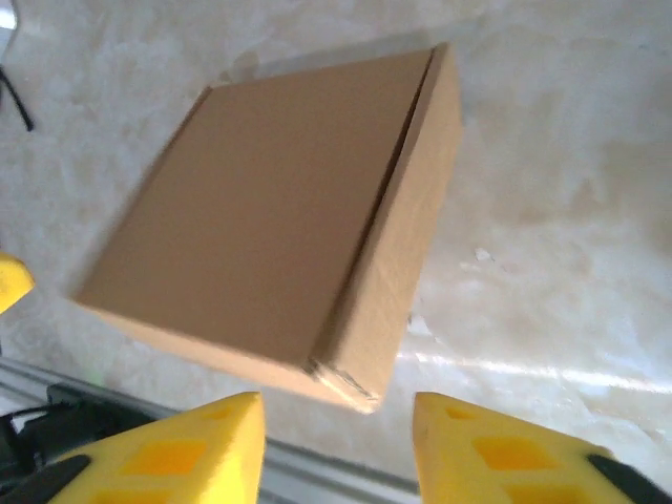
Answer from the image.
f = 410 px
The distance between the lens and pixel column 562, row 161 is 20 cm.
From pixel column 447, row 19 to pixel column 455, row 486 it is 23 cm.
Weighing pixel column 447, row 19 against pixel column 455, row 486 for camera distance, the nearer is pixel column 455, row 486.
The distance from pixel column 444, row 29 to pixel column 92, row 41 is 35 cm.
